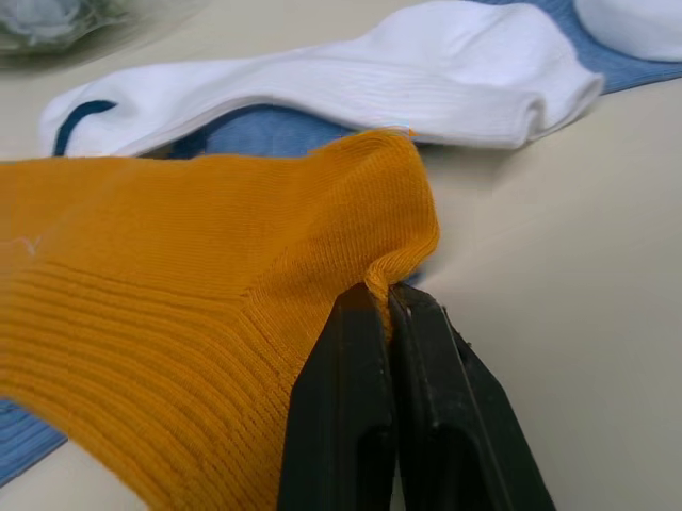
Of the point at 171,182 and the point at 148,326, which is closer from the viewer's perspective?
the point at 148,326

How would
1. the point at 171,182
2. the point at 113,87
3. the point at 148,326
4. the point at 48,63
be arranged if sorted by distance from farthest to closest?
the point at 48,63 → the point at 113,87 → the point at 171,182 → the point at 148,326

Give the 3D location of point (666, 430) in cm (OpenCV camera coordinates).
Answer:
(6.1, 3.3, 7.8)

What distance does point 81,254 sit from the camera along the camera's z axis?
0.115 meters

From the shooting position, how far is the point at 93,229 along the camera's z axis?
0.121 m

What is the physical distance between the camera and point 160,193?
0.126 metres

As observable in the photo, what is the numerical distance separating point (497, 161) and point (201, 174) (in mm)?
91

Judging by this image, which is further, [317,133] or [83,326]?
[317,133]

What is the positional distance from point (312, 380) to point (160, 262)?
0.066 metres

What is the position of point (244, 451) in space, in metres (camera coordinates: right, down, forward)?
(-0.017, 0.036, 0.075)

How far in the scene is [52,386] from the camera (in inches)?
3.67

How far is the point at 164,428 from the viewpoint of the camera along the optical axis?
3.10 inches

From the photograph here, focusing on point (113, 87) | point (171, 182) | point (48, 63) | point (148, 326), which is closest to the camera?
point (148, 326)

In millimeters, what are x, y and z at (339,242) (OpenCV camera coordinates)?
(0, -3, 94)

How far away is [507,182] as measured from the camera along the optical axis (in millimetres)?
126

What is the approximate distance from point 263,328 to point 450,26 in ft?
0.478

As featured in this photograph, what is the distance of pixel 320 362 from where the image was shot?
66 millimetres

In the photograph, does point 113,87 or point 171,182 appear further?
point 113,87

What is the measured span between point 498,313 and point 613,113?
0.092 meters

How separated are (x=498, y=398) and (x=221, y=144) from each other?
4.51 inches

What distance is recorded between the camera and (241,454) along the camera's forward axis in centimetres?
7.5

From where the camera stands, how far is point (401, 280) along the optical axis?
9.7cm

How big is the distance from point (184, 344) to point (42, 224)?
0.078 m
